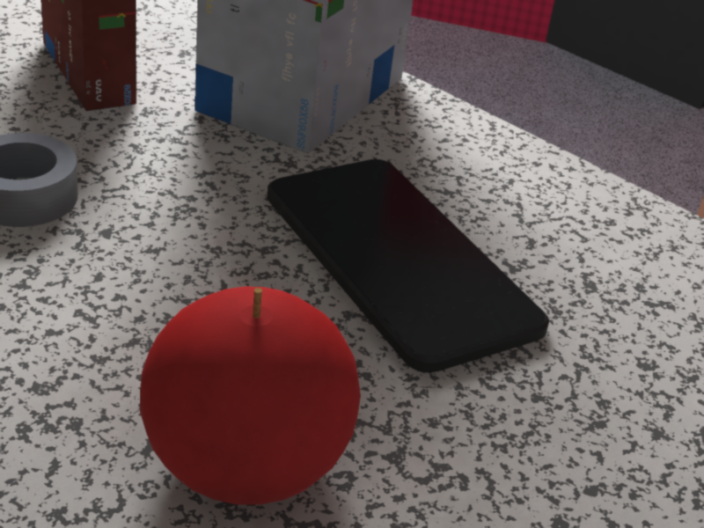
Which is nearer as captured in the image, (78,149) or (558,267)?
(558,267)

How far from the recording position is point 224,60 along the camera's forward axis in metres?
0.574

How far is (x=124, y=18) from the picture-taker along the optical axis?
22.39 inches

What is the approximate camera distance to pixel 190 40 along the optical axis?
2.191 ft

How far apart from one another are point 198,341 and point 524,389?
0.151 metres

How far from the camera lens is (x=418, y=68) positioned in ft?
8.824

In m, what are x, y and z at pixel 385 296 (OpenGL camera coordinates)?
(0.014, -0.013, -0.476)

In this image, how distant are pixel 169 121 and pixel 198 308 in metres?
0.241

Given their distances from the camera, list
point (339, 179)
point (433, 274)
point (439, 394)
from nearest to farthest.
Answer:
point (439, 394), point (433, 274), point (339, 179)

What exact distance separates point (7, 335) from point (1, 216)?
0.076m

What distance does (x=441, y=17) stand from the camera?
2.912 m

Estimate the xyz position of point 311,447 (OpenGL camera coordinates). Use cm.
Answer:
(-1.3, -5.7, -35.6)

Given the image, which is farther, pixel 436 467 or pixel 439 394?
pixel 439 394

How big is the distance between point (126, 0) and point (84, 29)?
0.025 m

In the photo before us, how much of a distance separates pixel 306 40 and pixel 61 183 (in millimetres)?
134

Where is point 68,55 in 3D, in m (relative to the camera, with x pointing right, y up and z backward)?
(-0.148, 0.109, -0.598)

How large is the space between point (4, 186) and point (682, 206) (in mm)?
1992

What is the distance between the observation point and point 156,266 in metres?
0.490

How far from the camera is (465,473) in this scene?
41.0cm

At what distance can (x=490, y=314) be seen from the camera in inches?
18.63

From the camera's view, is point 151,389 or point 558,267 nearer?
point 151,389

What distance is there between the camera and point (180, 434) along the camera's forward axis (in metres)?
0.353

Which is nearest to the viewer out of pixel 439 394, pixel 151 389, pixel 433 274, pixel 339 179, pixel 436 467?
pixel 151 389
